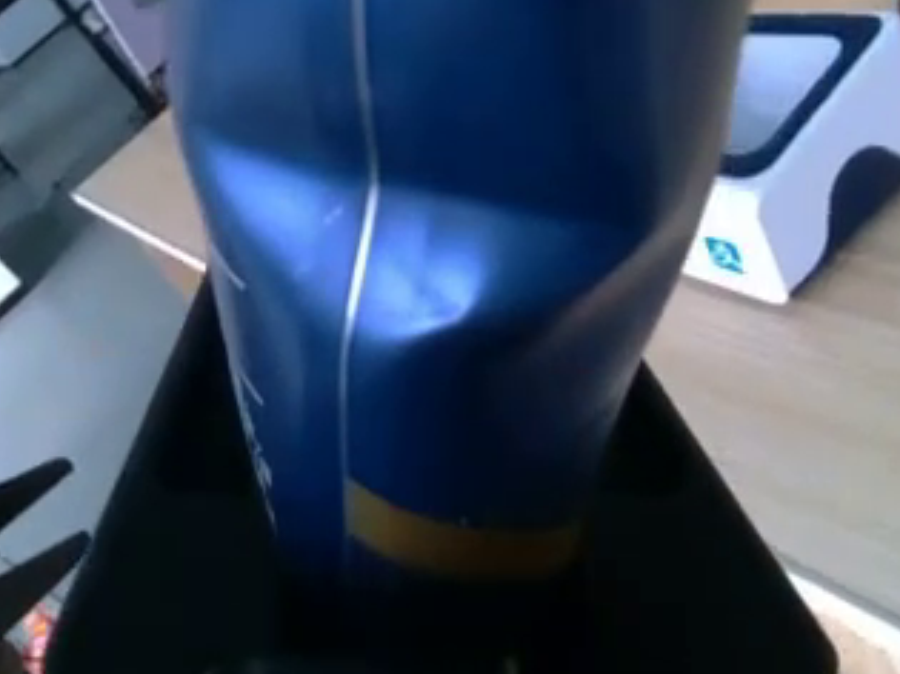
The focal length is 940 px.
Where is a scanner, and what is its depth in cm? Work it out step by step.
Location: (810, 149)
Edges: (790, 298), (864, 14)
Span in the image = sqrt((864 - 790)^2 + (298 - 14)^2) = 293 px
Real span: about 12.2 cm
Distance = focal length * real span / span in the image = 940 * 12.2 / 293 = 39.1 cm
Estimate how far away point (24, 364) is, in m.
3.557
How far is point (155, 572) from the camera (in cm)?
7.4
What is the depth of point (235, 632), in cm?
7.1
